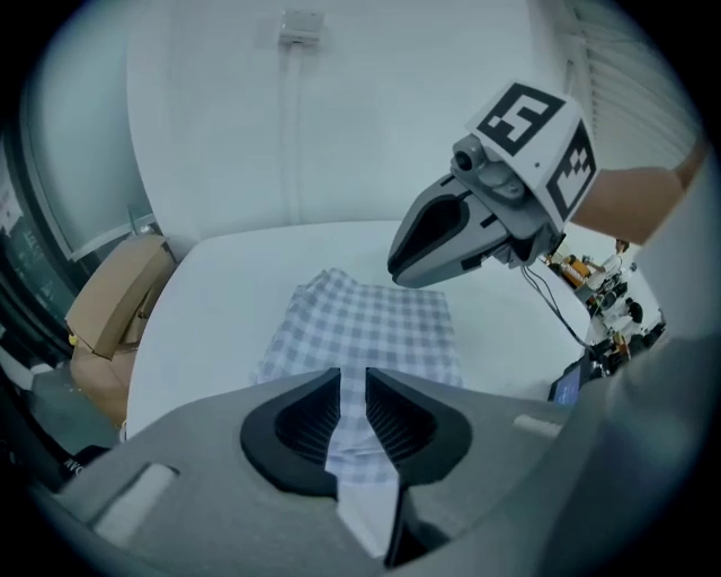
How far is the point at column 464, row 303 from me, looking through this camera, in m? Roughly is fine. 0.27 m
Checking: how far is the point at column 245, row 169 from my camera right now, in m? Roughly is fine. 0.32 m
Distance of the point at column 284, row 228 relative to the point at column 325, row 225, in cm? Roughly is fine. 11 cm
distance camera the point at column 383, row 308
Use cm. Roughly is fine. 26 cm
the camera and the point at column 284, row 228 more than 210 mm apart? Yep
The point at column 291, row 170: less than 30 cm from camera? Nope
